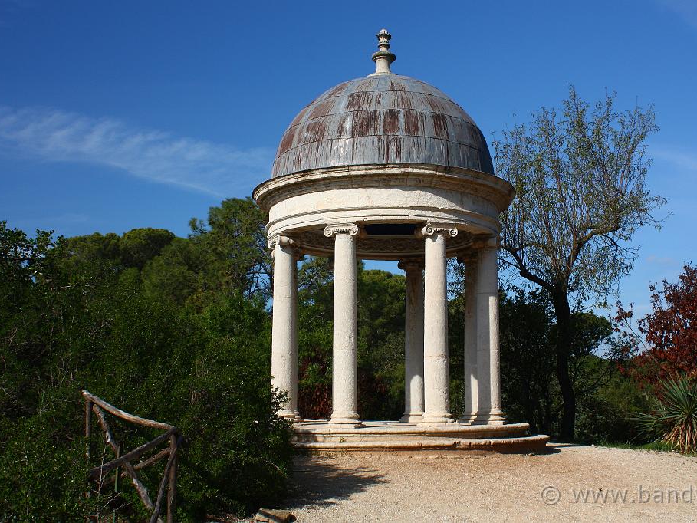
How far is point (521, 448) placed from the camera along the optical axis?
25.4 m

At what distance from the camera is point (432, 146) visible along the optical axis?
26.2 m

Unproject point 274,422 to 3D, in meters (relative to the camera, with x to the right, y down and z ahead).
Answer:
(-1.75, 3.80, 18.17)

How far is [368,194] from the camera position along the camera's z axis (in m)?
25.6

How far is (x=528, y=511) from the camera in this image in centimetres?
1735

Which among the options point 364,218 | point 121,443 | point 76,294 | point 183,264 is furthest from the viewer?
point 183,264

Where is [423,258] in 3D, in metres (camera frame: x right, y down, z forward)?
(3.28, -0.12, 33.58)

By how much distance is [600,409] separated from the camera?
142 ft

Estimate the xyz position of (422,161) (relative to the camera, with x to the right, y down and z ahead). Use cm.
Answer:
(250, -337, 2592)

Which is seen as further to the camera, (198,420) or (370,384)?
(370,384)

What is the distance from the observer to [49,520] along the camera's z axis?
1218 centimetres

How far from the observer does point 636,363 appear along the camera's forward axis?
31695 millimetres

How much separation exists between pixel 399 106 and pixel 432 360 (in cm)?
880

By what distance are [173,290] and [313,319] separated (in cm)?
1183

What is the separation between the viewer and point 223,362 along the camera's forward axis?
58.6 ft

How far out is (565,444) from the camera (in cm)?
3068

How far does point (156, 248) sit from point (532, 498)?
55.2m

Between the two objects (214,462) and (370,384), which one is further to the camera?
(370,384)

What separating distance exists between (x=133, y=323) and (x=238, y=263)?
35.8 m

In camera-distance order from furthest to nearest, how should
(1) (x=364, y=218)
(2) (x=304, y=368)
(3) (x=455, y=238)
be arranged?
(2) (x=304, y=368)
(3) (x=455, y=238)
(1) (x=364, y=218)

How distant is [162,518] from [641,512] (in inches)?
425

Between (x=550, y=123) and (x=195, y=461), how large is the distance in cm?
2865

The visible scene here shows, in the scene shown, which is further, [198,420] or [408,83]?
[408,83]
